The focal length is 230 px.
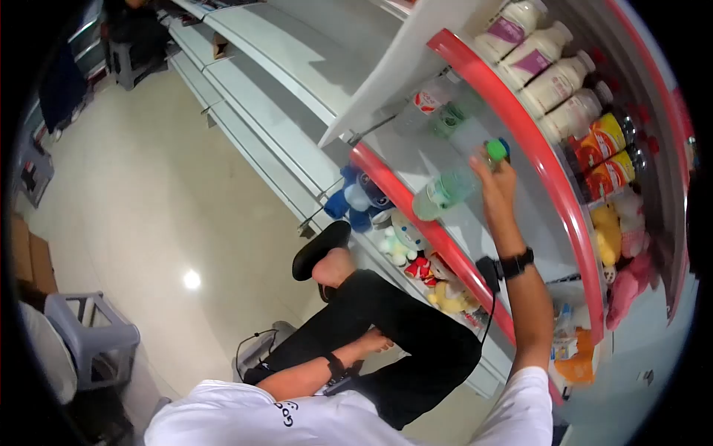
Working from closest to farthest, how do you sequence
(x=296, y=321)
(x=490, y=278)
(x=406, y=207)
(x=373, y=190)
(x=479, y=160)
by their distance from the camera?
(x=479, y=160)
(x=490, y=278)
(x=406, y=207)
(x=373, y=190)
(x=296, y=321)

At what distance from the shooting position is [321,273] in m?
0.555

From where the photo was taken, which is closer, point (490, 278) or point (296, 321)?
point (490, 278)

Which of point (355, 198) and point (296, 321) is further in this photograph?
point (296, 321)

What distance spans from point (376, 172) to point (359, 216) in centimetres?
25.9

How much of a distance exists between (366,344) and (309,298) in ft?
1.984

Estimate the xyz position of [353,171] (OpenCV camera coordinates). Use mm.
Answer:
(-9, -155, 684)

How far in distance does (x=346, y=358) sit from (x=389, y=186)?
1.336 feet

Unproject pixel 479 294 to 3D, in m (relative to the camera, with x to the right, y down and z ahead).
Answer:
(0.337, 0.200, 0.543)

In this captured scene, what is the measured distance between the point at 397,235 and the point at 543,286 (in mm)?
471

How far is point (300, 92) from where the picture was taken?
483 mm

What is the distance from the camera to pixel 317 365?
1.281 ft

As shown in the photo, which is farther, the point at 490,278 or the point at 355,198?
the point at 355,198

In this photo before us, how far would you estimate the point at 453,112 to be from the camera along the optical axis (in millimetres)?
535

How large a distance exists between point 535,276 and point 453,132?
1.627 feet

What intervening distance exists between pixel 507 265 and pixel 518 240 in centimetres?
5.0

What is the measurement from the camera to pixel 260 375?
0.384 m

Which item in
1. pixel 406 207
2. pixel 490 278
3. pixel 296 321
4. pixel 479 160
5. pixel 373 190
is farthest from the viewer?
pixel 296 321

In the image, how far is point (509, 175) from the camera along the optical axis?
0.310 m

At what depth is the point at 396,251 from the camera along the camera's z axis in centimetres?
74.0

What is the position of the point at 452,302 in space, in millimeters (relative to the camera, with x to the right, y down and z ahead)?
(328, 273, 699)

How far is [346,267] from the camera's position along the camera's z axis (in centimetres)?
57.6

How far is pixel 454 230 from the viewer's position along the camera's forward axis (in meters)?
0.515
